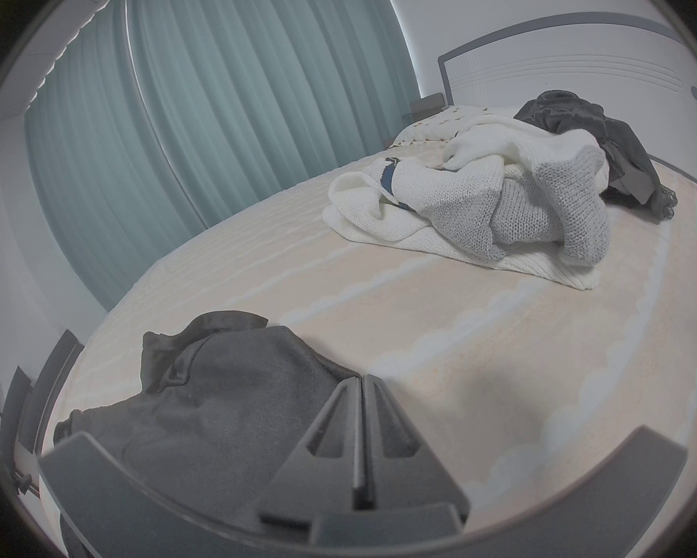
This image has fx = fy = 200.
how far away is the spot at pixel (367, 100) from the camera in this shot
Reply in plain English.
Roughly 41 in.

how far away is the spot at pixel (353, 186) from the camera in this shot
Reply in plain English.
Roughly 9 in.

how far away is the spot at pixel (212, 298) from the camera in this shot
Reply in plain English.
Roughly 10 in.

how far away is the spot at pixel (451, 233) from the camera in this shot
Reply in plain English.
Roughly 6 in.

how far away is the spot at pixel (475, 215) from the camera in this shot
Reply in plain English.
Roughly 5 in.

